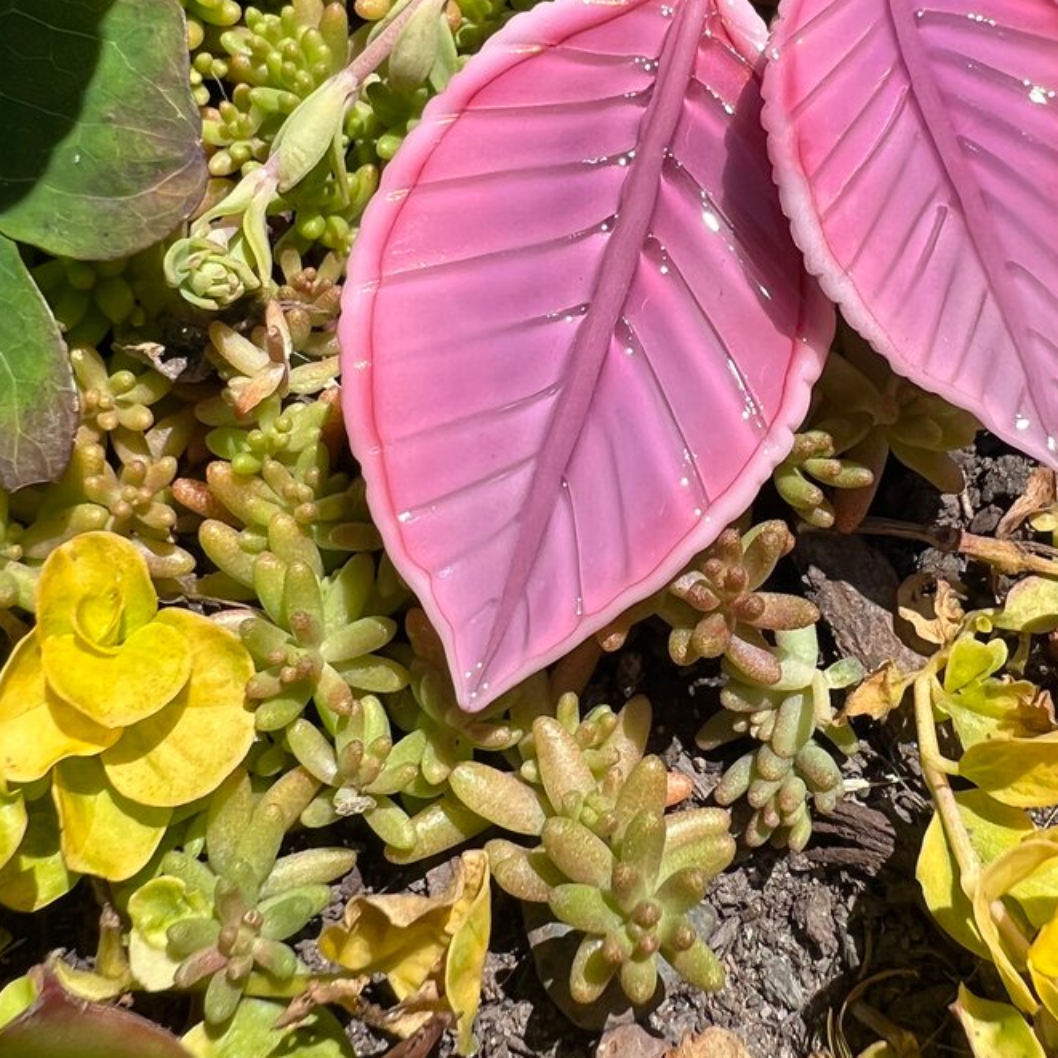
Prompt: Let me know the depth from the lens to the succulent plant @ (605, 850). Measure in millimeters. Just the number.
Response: 163

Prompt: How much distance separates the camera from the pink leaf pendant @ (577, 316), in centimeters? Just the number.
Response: 16.7

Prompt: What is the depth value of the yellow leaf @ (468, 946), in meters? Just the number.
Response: 0.157

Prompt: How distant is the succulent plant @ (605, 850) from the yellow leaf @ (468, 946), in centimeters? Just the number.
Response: 1.4

